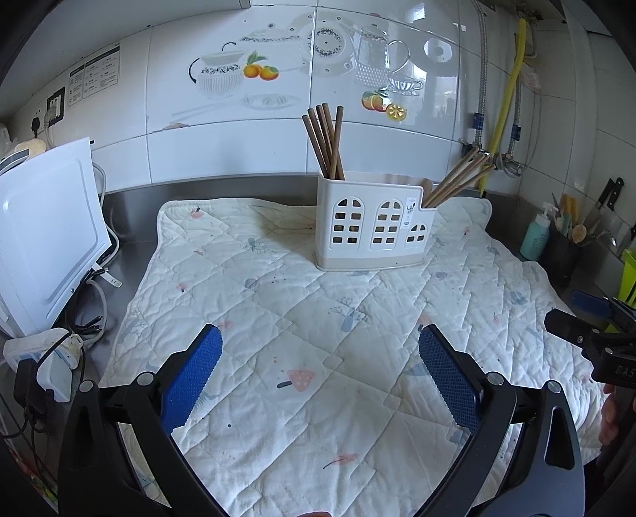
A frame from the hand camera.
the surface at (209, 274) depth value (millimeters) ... 348
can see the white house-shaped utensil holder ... Yes
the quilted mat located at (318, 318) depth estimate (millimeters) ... 290
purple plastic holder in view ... No
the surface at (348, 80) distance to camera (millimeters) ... 373
